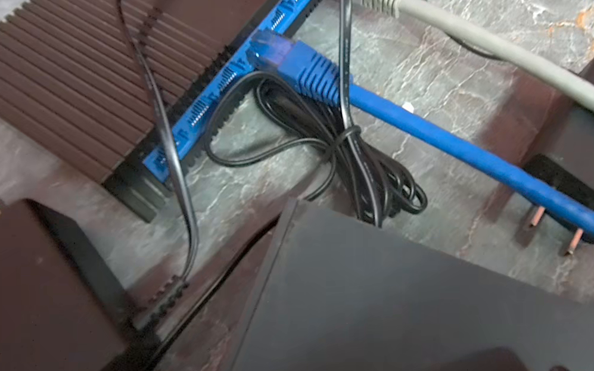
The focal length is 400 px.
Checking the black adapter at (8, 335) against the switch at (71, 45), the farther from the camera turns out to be the switch.
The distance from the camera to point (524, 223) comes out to 131 mm.
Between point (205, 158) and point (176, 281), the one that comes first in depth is point (176, 281).
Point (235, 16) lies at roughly 131 mm from the camera.
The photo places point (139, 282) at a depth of 135 mm.
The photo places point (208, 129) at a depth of 136 mm.
